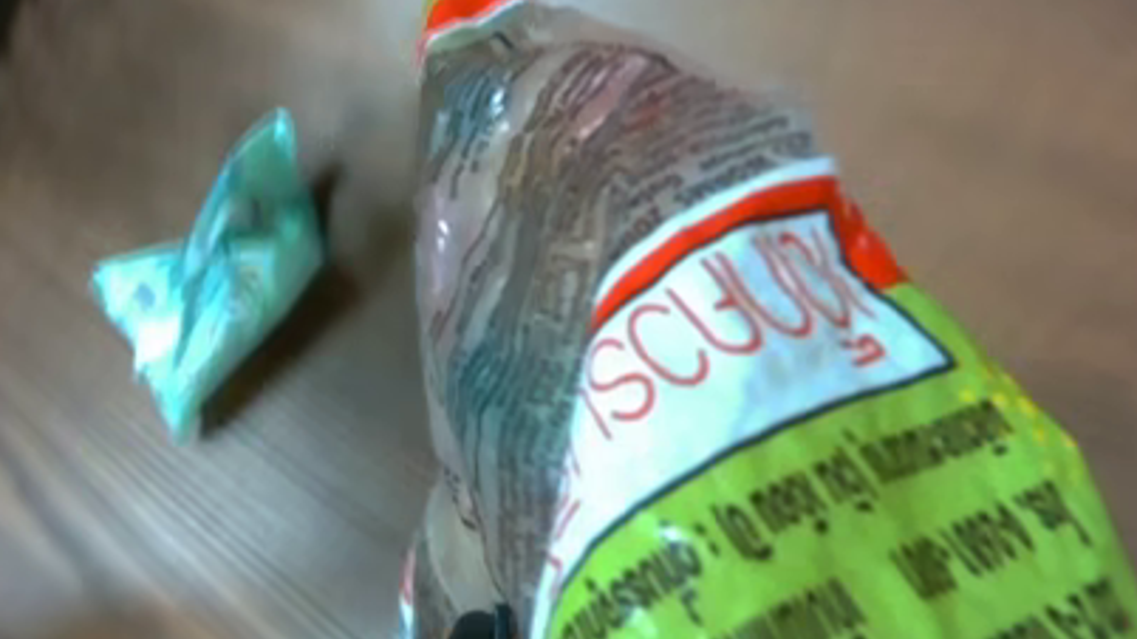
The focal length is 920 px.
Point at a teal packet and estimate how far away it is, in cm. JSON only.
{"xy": [199, 295], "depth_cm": 35.4}
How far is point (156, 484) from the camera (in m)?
0.41
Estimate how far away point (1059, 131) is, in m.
0.27
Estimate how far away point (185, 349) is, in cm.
36.3
